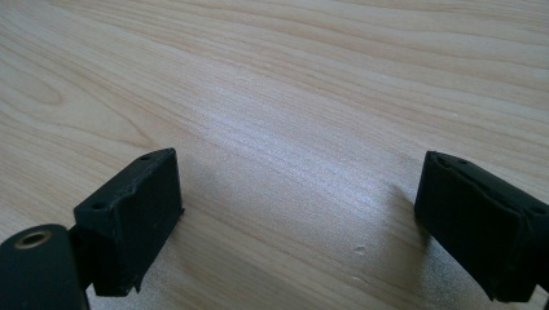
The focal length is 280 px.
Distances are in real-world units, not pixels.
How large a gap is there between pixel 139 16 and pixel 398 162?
0.472ft

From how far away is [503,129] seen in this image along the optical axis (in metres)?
0.11

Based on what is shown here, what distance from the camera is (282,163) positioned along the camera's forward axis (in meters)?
0.11

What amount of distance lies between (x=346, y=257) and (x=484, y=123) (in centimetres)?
8.2

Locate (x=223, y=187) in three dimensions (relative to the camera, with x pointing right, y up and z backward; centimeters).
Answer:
(-1.8, -1.2, -10.3)

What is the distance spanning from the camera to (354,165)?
0.11 metres

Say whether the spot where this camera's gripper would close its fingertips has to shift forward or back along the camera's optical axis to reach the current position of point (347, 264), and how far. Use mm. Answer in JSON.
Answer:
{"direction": "back", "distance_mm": 21}

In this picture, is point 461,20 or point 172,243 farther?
point 461,20

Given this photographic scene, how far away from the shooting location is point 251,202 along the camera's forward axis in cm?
10.1

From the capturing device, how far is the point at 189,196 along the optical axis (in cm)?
10.1

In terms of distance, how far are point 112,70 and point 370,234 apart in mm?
130

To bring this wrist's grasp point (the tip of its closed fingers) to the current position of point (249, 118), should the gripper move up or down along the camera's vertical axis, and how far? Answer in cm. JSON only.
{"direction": "up", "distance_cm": 2.4}

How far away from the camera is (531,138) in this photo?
0.11 metres

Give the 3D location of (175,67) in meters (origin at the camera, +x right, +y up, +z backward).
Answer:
(-0.045, 0.040, -0.128)

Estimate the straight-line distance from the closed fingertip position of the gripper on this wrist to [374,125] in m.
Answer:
0.04

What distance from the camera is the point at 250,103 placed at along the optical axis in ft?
0.39

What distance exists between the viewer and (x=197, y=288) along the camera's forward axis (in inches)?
3.47

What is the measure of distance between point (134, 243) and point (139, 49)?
103 mm

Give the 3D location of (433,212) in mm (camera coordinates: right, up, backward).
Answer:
(46, -16, -81)

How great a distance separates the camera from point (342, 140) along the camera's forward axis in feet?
0.37

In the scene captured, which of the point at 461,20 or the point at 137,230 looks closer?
the point at 137,230

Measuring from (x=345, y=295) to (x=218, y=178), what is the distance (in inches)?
2.28

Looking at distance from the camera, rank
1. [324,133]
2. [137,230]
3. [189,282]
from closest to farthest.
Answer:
[137,230]
[189,282]
[324,133]

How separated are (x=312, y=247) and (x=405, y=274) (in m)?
0.03

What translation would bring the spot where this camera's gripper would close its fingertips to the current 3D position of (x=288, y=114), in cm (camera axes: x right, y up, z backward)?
(-0.3, 2.6, -0.5)

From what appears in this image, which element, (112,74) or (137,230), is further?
(112,74)

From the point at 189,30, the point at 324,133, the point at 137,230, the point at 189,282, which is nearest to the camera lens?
the point at 137,230
